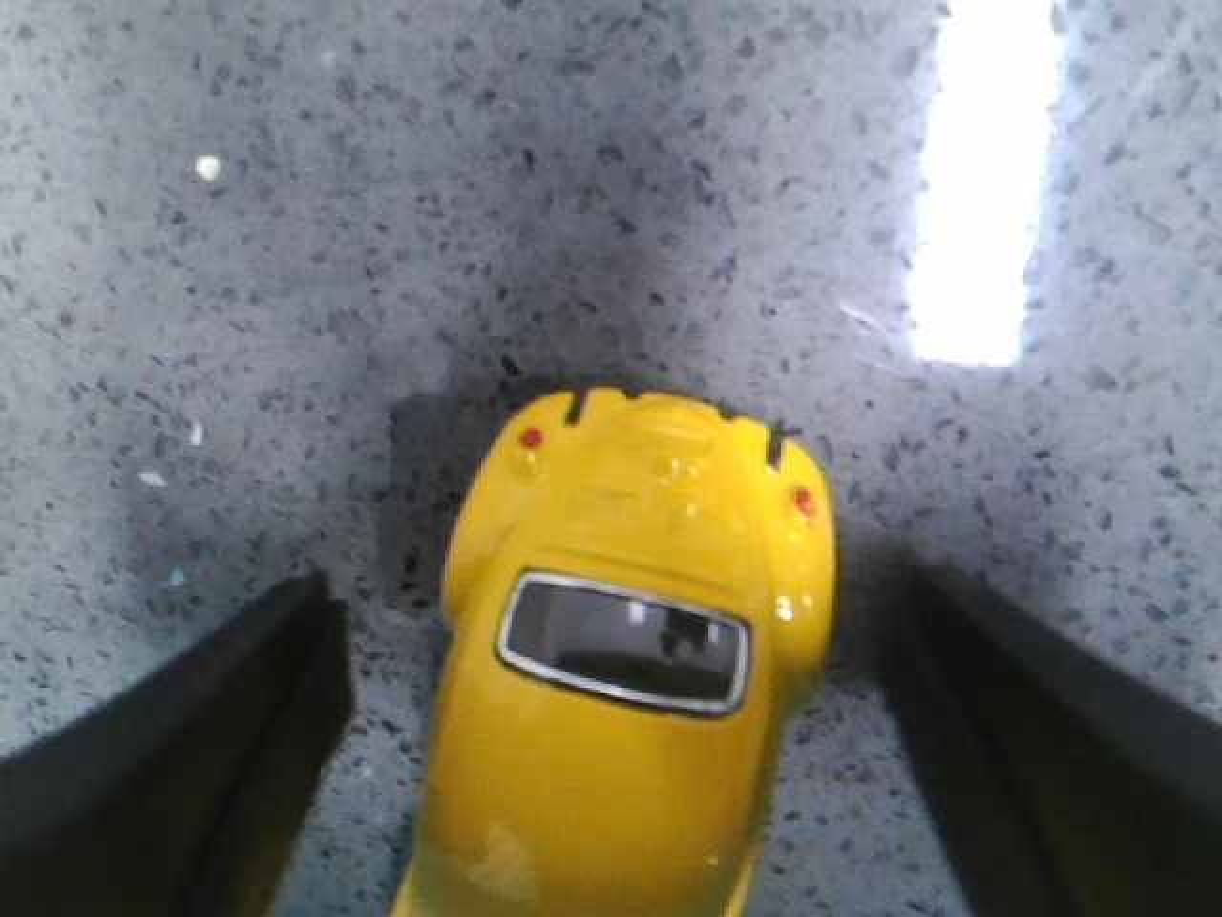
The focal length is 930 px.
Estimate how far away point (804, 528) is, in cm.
10.4
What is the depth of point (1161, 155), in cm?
10.4
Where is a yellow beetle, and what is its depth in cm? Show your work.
Pixel: (638, 593)
Edges: (454, 643), (801, 697)
Apparent span = √((801 - 454)² + (697 - 643)²) = 351 px
Real span ≈ 4.0 cm
Distance from the camera = focal length × real span / apparent span = 930 × 4.0 / 351 = 10.6 cm
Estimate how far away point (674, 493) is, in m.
0.10
